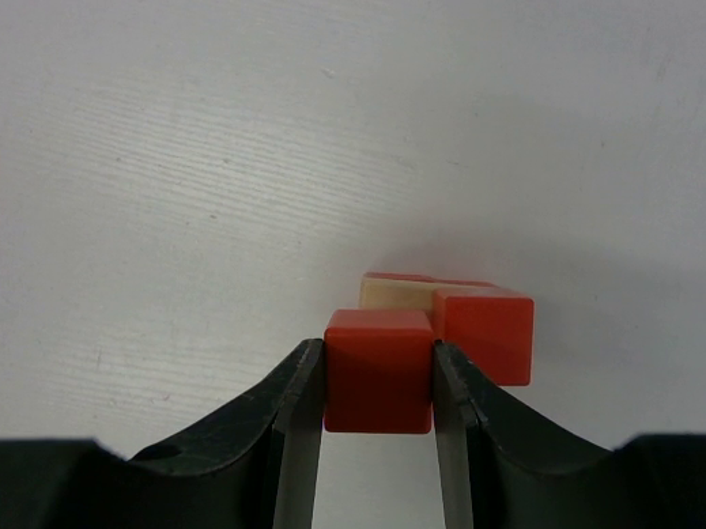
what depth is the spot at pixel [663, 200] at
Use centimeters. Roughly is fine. Approximately 24 cm.
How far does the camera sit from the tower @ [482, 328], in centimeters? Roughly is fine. About 17 cm from the camera.
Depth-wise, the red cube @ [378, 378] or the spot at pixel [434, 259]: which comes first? Looks like the red cube @ [378, 378].
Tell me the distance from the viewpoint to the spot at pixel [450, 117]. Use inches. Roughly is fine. Somewhere near 9 in.
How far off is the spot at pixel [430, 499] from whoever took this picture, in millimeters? I'd estimate 250 mm.
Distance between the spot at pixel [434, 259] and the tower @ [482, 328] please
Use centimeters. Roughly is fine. Roughly 8 cm.
